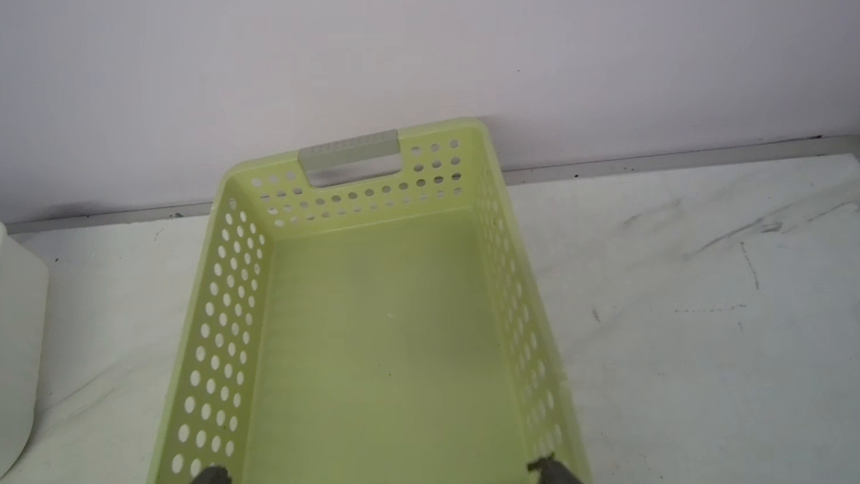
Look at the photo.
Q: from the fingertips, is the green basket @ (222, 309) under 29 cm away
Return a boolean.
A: True
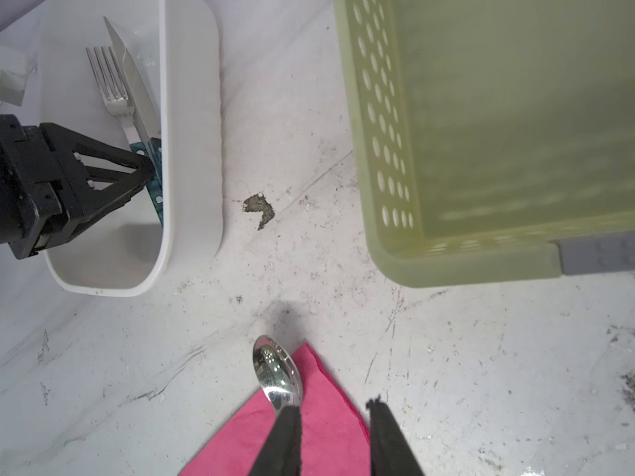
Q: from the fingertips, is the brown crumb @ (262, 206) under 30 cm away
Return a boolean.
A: True
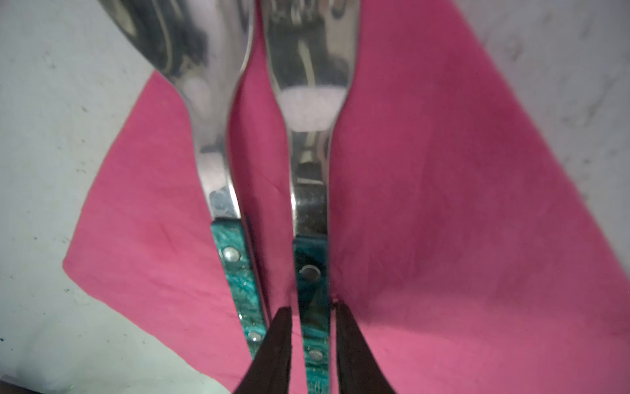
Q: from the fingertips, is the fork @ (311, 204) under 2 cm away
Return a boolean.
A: False
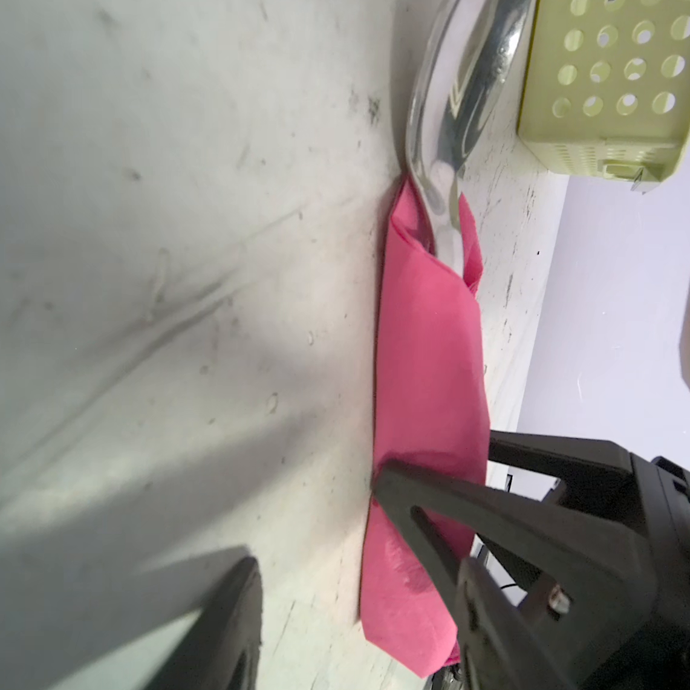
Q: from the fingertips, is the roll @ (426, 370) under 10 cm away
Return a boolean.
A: True
